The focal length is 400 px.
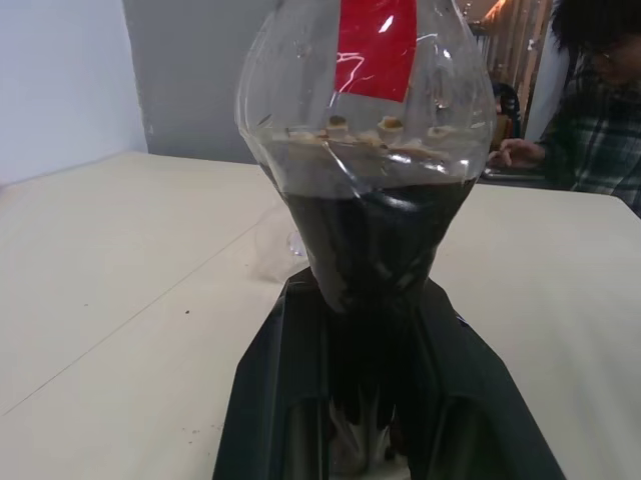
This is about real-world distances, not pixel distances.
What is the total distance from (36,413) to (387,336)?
21.1 cm

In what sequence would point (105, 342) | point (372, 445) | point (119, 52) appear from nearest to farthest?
point (372, 445)
point (105, 342)
point (119, 52)

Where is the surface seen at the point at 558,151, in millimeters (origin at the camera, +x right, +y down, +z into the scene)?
(564, -221, 922)

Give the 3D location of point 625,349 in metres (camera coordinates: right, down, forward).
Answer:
(0.187, 0.064, 0.239)

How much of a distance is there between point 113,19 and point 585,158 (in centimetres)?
98.8

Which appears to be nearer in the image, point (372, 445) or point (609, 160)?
point (372, 445)

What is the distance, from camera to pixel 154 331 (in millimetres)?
254

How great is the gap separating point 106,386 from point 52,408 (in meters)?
0.025

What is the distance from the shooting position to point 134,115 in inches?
29.62

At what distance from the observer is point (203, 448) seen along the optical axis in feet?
0.582

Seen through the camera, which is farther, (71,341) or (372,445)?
(71,341)

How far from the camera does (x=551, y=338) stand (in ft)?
0.814

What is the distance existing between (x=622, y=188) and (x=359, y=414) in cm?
103.1

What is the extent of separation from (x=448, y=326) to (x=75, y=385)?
0.220m

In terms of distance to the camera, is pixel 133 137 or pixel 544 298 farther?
pixel 133 137

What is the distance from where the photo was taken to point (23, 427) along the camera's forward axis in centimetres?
18.8

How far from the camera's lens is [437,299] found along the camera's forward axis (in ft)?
0.239

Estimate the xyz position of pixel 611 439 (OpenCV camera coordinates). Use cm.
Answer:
(13.6, 9.1, 18.2)

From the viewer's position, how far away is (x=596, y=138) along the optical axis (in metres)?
0.854

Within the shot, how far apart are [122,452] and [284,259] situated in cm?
19.2

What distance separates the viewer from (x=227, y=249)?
1.190ft

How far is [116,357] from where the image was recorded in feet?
0.760

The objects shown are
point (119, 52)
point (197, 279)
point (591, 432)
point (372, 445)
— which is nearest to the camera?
point (372, 445)
